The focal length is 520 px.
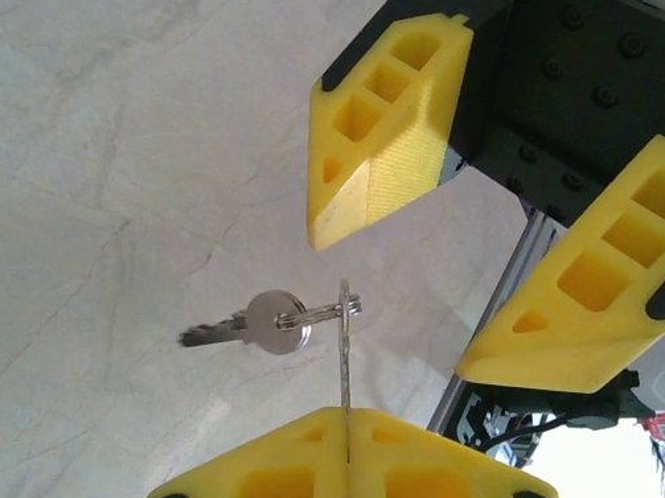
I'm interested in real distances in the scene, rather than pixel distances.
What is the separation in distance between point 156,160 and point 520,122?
0.22 m

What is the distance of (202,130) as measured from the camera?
0.34 m

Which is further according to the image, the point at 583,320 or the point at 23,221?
the point at 23,221

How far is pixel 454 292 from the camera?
0.52 metres

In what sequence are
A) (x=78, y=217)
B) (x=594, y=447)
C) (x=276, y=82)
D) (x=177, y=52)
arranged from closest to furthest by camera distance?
1. (x=78, y=217)
2. (x=177, y=52)
3. (x=276, y=82)
4. (x=594, y=447)

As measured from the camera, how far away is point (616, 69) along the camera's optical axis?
0.12 meters

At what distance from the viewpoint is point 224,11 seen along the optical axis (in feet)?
1.21

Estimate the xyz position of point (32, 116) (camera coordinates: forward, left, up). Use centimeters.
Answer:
(26.2, 15.1, 6.7)

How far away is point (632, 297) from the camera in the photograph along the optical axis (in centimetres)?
9.7

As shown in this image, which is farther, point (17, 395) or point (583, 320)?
point (17, 395)

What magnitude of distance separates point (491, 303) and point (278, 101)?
1.095ft

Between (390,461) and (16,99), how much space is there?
271mm

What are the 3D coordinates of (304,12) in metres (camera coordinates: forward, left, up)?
(0.434, 0.023, 0.200)

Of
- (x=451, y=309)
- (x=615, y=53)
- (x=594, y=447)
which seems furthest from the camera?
(x=594, y=447)

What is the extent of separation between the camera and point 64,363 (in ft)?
0.83

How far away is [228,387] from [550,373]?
243 millimetres

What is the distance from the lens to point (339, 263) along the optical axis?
0.41m

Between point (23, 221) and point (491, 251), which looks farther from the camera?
point (491, 251)

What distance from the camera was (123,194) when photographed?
0.29 m

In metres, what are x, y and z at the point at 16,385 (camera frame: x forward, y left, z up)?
(0.237, 0.143, -0.062)

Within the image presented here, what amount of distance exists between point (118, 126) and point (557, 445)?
2.001 feet

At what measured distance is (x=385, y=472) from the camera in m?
0.07

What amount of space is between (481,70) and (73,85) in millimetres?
232
